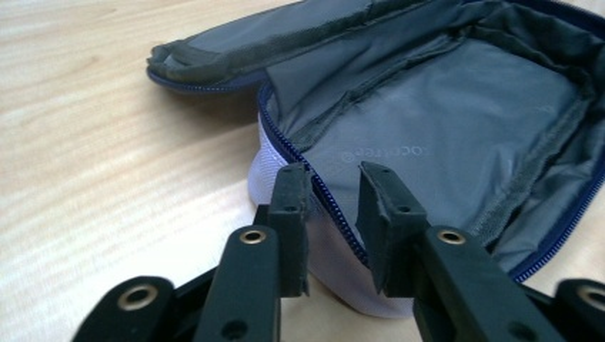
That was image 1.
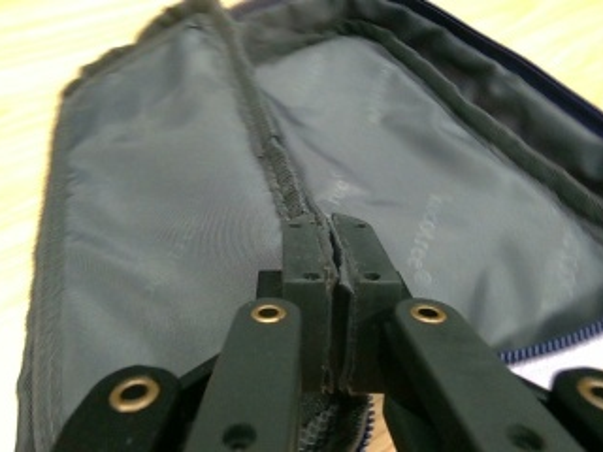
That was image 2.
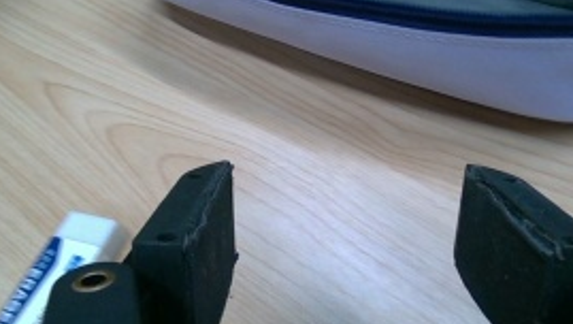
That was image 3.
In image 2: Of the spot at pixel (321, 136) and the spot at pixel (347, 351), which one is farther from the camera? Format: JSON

{"value": "spot at pixel (321, 136)"}

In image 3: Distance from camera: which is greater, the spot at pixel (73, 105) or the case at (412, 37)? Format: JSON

{"value": "spot at pixel (73, 105)"}

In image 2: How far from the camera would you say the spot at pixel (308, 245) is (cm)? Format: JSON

{"value_cm": 8.8}

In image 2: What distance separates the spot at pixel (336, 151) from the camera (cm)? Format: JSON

{"value_cm": 19.6}

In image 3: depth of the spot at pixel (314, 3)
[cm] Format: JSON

{"value_cm": 16.0}

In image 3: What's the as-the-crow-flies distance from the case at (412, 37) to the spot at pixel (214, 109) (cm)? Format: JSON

{"value_cm": 8.4}

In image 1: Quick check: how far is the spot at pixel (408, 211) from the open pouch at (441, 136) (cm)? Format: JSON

{"value_cm": 11.0}

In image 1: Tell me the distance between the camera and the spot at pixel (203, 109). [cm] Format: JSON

{"value_cm": 17.9}

